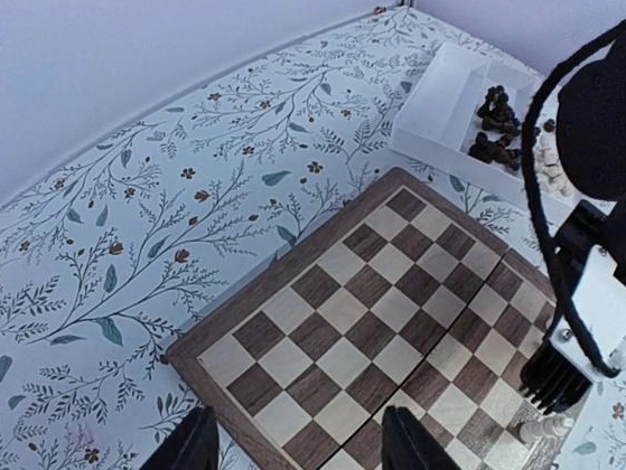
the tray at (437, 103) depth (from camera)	489 mm
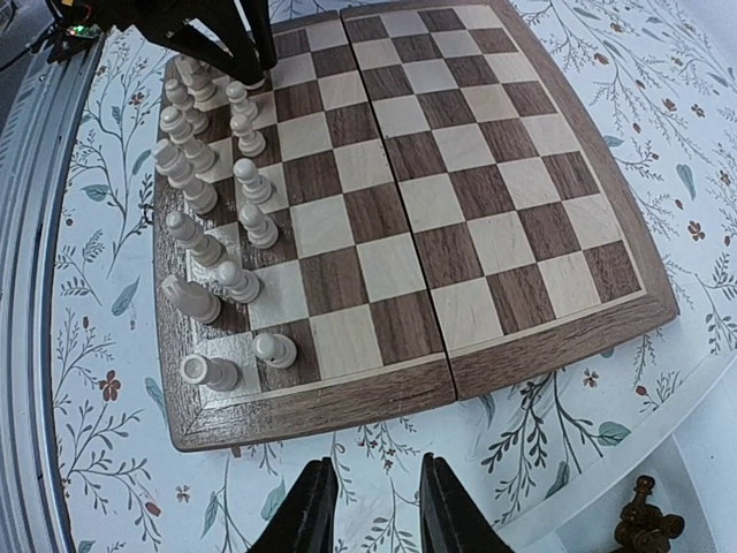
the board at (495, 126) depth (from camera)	217 mm
